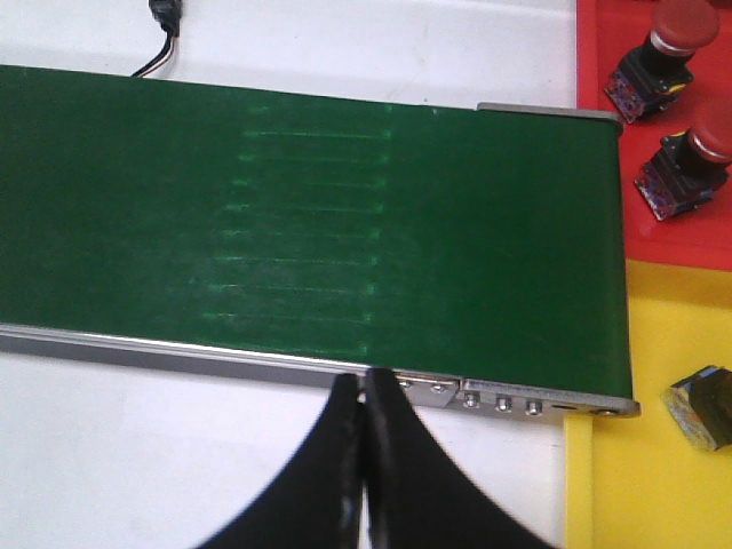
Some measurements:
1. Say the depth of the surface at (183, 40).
42.0 cm
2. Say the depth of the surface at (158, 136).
30.5 cm
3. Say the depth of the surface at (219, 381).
32.5 cm
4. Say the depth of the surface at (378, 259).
27.8 cm
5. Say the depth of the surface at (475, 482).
30.3 cm
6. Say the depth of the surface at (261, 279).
27.4 cm
